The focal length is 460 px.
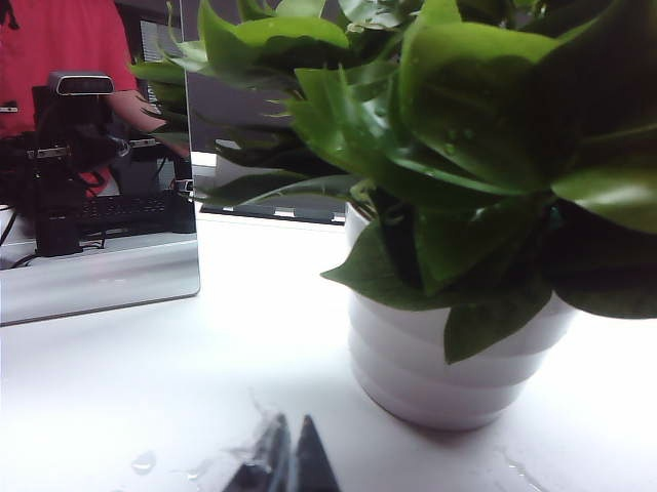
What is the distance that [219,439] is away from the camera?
27.1 centimetres

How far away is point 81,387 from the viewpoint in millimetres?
293

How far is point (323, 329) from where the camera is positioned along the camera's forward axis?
1.202ft

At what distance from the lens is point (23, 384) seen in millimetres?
292

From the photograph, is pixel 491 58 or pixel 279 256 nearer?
pixel 491 58

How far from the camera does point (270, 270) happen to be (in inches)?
17.07

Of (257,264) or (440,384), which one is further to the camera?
(257,264)

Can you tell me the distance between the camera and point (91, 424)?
0.271 m

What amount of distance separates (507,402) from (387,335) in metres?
0.090

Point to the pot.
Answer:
(441, 359)

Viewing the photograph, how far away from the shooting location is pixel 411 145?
0.450 feet

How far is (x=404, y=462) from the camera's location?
26.9cm

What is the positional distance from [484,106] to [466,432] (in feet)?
0.739

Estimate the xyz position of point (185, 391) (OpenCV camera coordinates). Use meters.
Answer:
(-0.097, 0.092, 0.299)

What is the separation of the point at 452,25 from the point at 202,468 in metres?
0.243

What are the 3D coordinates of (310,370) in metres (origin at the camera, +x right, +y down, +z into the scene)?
(-0.019, 0.086, 0.325)

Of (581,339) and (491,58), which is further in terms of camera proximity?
(581,339)

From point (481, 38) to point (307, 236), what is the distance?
0.377 m
